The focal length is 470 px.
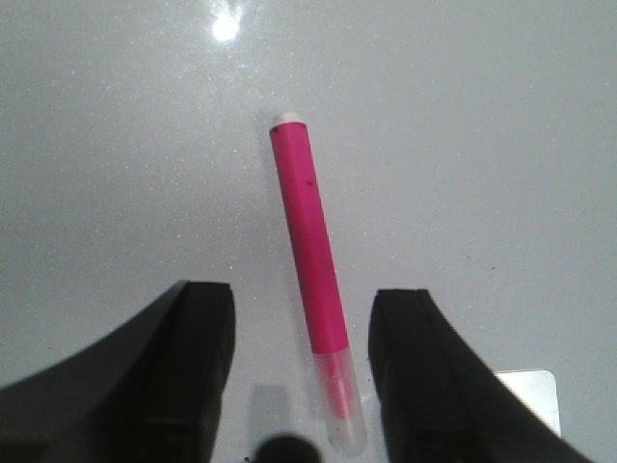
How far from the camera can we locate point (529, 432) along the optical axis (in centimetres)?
6.9

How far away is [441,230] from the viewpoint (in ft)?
0.67

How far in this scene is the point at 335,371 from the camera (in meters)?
0.19

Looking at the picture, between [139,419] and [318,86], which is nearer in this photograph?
[139,419]

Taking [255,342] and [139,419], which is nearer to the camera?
[139,419]

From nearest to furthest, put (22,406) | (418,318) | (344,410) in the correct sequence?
1. (22,406)
2. (418,318)
3. (344,410)

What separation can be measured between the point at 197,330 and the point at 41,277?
0.13 m

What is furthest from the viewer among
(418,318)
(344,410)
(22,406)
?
(344,410)

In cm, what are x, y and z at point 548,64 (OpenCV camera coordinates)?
(10.6, -6.5, 21.2)

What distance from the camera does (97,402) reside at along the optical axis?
0.07 meters

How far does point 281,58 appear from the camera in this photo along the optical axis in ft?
0.68

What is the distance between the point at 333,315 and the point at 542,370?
0.302 feet

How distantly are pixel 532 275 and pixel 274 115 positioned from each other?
13.0cm

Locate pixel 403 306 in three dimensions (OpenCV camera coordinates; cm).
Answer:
(2.1, 2.2, 10.7)

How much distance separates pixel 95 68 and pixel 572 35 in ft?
0.69

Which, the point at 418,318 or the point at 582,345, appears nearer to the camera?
the point at 418,318

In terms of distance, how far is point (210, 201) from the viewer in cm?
20.0

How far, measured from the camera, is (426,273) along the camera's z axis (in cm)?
20.1

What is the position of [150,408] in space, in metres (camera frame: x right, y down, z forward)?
(-0.025, 0.032, 0.077)

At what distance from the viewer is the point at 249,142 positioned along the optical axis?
0.20m

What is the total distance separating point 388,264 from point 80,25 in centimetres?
16.8

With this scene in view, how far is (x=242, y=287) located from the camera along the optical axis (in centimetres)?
19.7

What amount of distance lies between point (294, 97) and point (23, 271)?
5.25 inches
